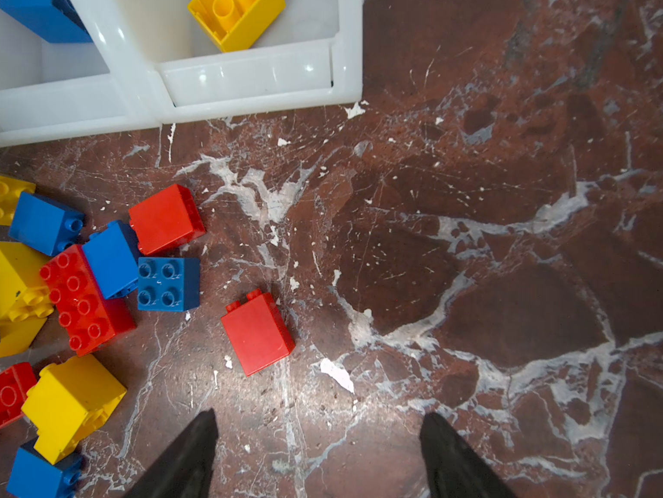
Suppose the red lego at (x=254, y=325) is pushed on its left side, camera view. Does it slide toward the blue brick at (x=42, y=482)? no
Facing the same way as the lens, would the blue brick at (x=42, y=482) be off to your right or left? left
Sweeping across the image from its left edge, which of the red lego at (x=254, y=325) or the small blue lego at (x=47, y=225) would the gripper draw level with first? the small blue lego
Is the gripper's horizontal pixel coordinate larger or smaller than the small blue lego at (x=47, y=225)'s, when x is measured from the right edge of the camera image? smaller
